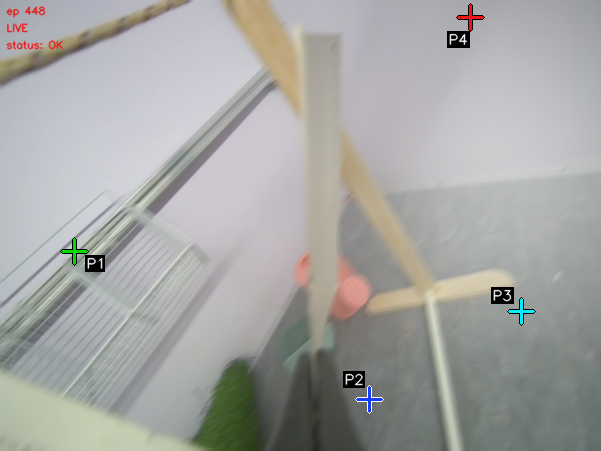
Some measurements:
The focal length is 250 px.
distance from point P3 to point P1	64.5 centimeters.
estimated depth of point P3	32.5 centimeters.
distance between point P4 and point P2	54.5 centimeters.
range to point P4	35.5 centimeters.
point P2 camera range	37.7 centimeters.
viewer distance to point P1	40.2 centimeters.
